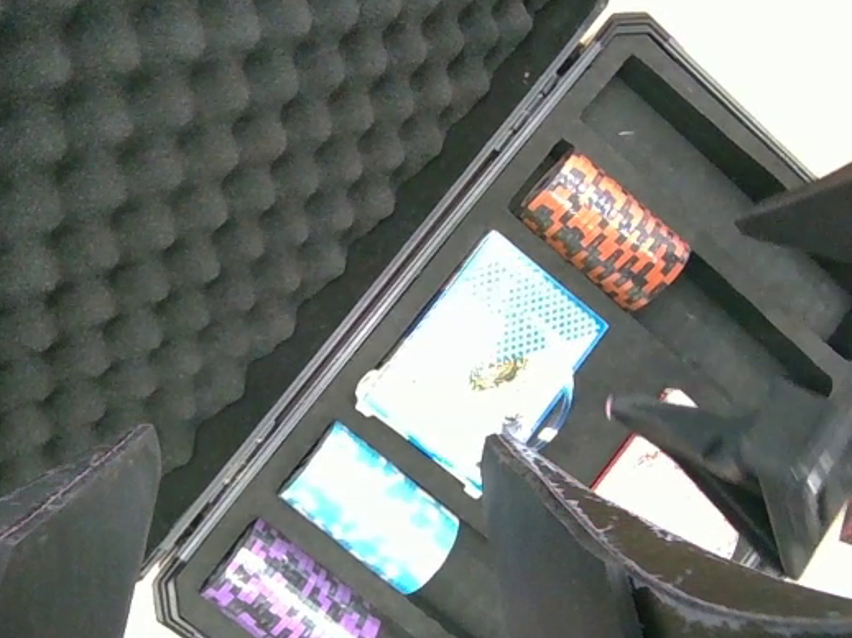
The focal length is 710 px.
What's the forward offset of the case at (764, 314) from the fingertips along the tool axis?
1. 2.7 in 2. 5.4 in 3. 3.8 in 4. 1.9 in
2. 5.4 in
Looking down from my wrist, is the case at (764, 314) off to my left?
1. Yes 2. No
2. No
